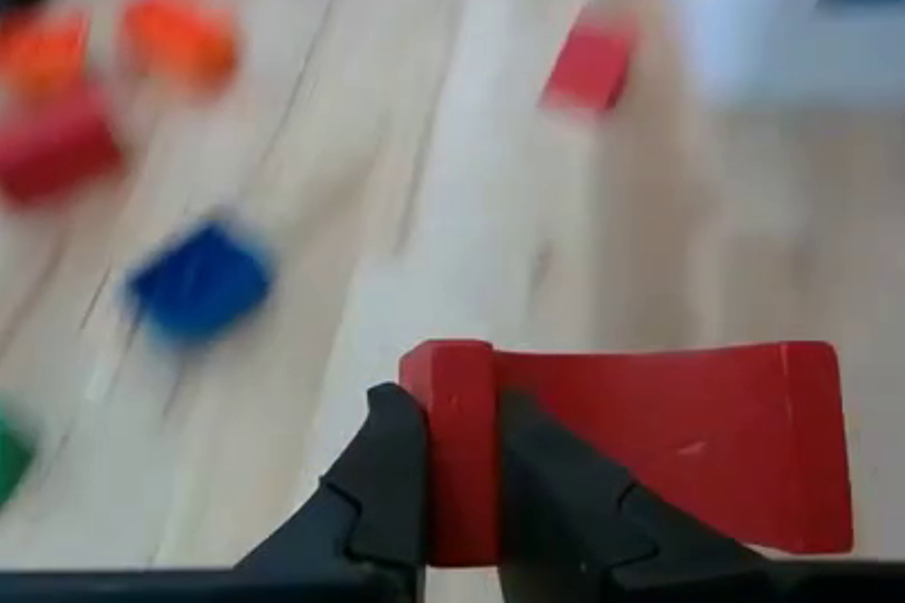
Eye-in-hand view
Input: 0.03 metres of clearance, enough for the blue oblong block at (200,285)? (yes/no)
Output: no
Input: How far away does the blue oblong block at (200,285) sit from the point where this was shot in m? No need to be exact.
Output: Somewhere near 0.26 metres.
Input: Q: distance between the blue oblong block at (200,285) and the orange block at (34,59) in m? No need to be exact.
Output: It comes to 0.18 metres.
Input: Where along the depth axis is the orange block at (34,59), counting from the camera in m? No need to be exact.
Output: It's about 0.35 metres away.
